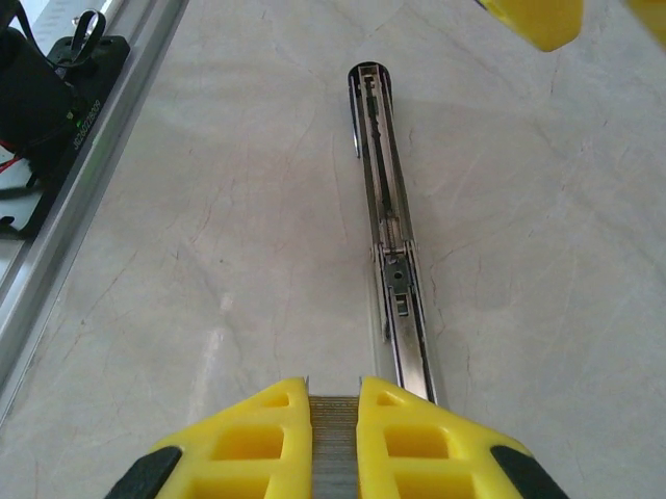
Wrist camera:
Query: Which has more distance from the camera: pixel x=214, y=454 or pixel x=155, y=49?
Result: pixel x=155, y=49
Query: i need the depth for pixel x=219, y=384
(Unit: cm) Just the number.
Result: 21.8
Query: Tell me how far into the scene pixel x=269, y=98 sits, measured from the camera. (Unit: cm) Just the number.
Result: 31.1
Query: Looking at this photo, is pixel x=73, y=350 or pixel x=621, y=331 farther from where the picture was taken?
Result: pixel x=73, y=350
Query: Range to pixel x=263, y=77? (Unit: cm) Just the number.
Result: 32.2
